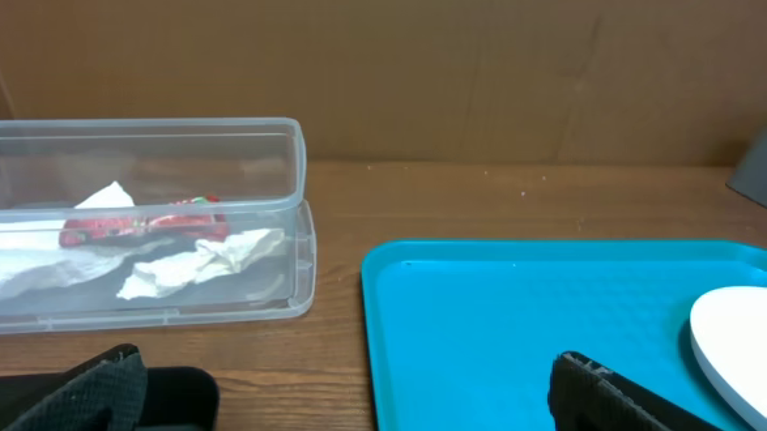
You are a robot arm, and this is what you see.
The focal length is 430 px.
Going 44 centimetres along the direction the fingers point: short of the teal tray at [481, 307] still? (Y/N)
N
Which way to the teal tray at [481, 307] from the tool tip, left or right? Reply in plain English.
Relative to the gripper, the teal tray at [481, 307] is on the right.
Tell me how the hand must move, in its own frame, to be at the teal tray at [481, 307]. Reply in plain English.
Measured from the fingertips in the tool frame, the teal tray at [481, 307] lies 10.8 centimetres right, 14.9 centimetres down and 21.3 centimetres forward.
